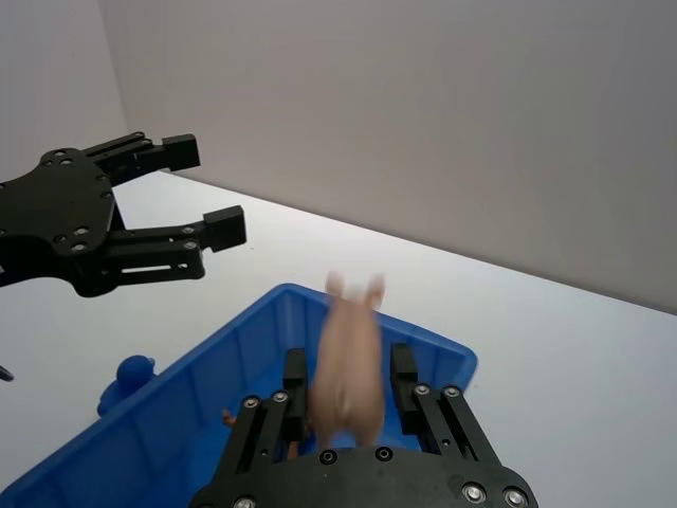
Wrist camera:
**Is it the case that the point at 496,398 is closer to the camera than the point at 524,160?**
Yes

**Is it the case that the point at 564,329 is closer to the camera than the point at 547,440?**
No

**What's the camera depth reading for the point at 468,56? Answer in m.**
0.455m

**Give an estimate of the distance between the point at 547,440 and the point at 496,398. Answer in m.**
0.048m

**So how far away from us is the point at 533,88 in this picture? Answer in m.**
0.435m

**How far away from the viewer does the point at 632,180 sit? Answer in m.**
0.422m

